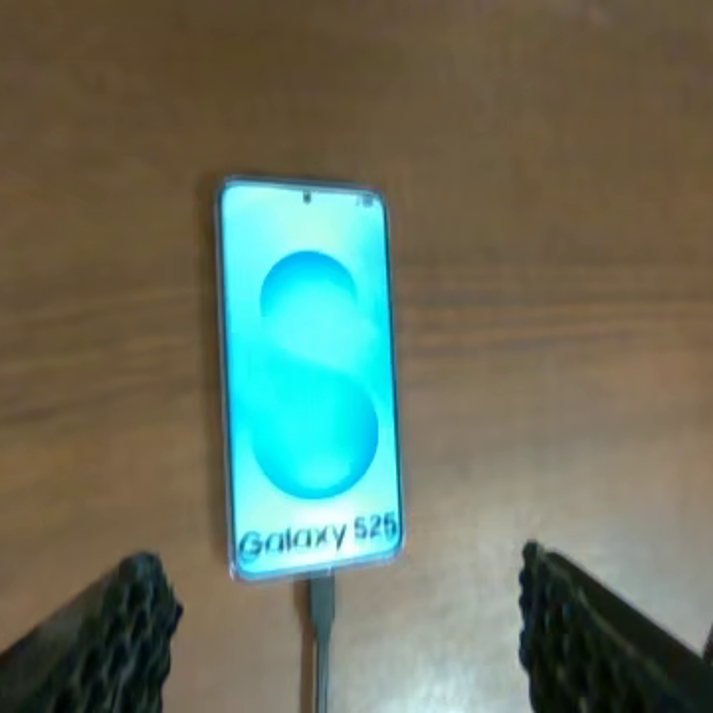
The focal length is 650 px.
Prompt: How far should the hand move laterally to line up with the phone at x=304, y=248, in m?
Response: left by 0.018 m

Prompt: What's the camera depth reading for the phone, in m?
Response: ~0.245 m

